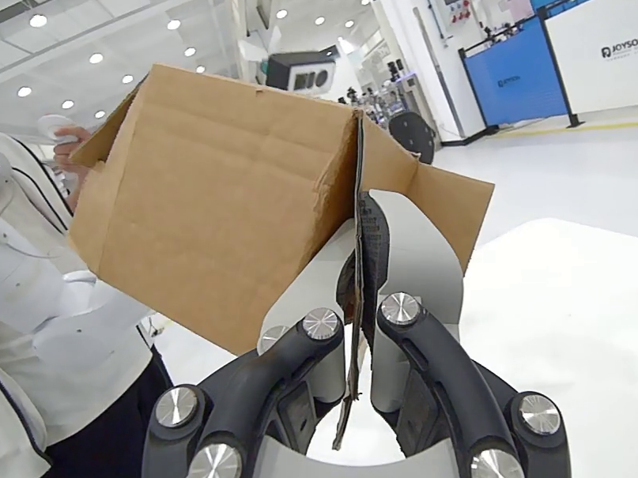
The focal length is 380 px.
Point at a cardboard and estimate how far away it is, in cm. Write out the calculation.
Pixel: (217, 186)
Endpoints: (200, 335), (330, 102)
Apparent size = sqrt((330 - 200)^2 + (335 - 102)^2) = 267 px
Real size ≈ 9.2 cm
Depth = focal length * real size / apparent size = 380 * 9.2 / 267 = 13.1 cm
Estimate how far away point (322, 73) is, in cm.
37.0
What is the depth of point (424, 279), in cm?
9.6
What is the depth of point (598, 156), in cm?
268.0
